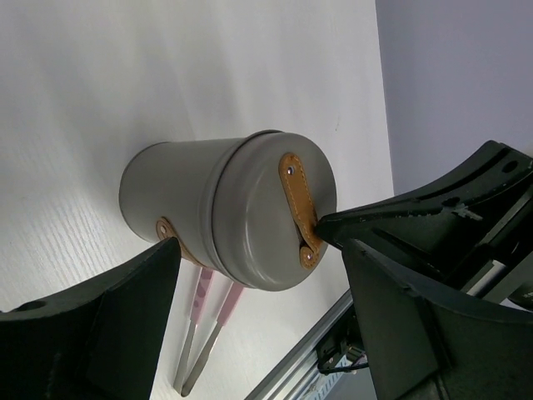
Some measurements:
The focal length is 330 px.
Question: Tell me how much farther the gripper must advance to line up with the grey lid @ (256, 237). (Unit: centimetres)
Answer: approx. 2.5 centimetres

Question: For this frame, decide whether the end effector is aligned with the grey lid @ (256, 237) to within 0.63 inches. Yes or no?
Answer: no

